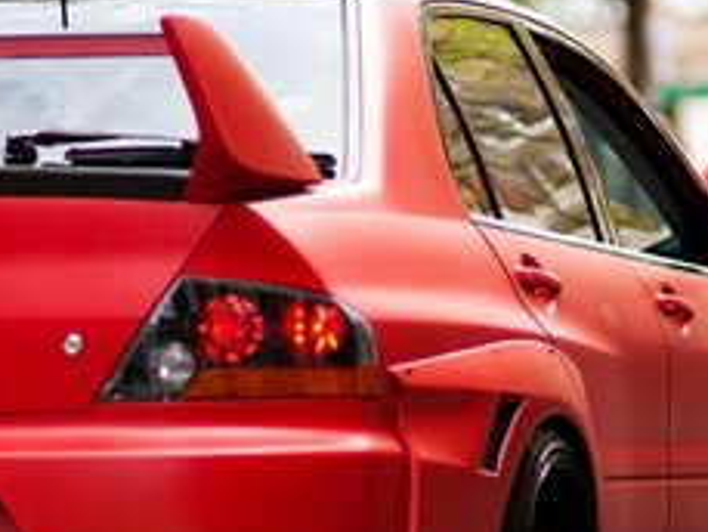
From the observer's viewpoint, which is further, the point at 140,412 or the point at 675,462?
the point at 675,462

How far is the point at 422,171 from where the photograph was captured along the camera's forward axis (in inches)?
265

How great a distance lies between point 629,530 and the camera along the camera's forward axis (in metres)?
7.42

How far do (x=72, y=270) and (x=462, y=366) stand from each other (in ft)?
2.39

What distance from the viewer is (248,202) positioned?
6110 millimetres

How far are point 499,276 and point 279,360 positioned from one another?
0.92m

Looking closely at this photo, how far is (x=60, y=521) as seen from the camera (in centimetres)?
596

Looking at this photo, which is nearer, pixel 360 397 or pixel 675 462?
pixel 360 397

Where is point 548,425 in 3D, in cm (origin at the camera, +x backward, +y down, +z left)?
(-685, 29, -35)

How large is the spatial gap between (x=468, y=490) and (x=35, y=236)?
0.84 metres

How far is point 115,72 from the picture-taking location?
6741mm

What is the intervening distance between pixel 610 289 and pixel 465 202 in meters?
0.71

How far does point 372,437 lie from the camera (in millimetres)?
6041

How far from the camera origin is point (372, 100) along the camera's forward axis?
266 inches

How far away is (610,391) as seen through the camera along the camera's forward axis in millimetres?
7346

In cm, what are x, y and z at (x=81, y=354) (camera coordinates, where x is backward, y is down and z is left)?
(-603, 14, 43)

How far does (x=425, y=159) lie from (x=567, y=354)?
0.52 m

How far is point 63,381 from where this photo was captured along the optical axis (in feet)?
19.8

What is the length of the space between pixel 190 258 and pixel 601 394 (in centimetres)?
146

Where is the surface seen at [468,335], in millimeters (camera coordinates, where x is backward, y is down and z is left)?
(-6503, 119, -196)
